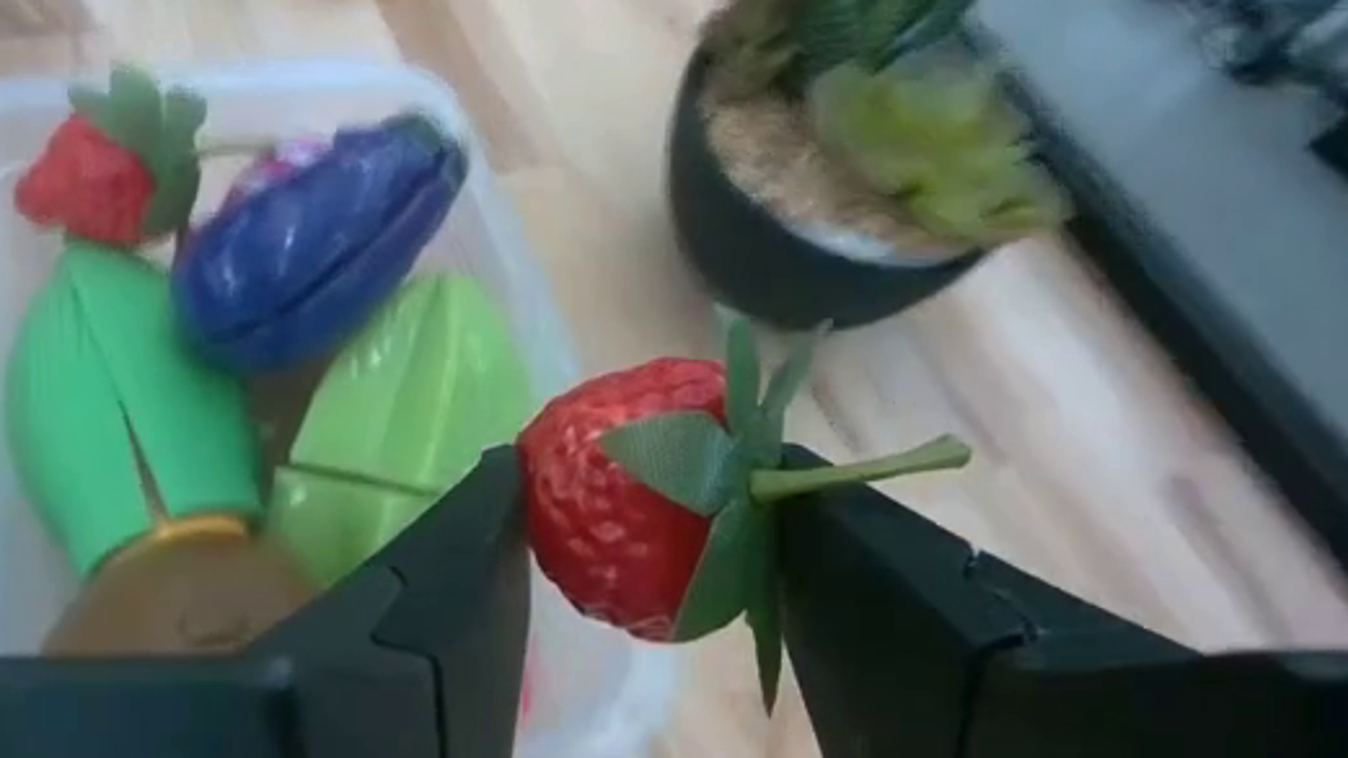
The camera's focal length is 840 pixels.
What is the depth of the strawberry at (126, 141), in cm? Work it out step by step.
Physical span ≈ 3.7 cm
Edge pixels: (87, 236), (152, 81)
Span in pixels = √((152 - 87)² + (236 - 81)²) = 168 px
Distance = focal length · physical span / span in pixels = 840 · 3.7 / 168 = 18.5 cm
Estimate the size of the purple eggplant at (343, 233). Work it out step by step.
Physical span ≈ 7.0 cm
Edge pixels: (190, 337), (465, 152)
Span in pixels = √((465 - 190)² + (337 - 152)²) = 331 px
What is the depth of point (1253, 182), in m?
2.152
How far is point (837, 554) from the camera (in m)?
0.080
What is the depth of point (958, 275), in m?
0.227
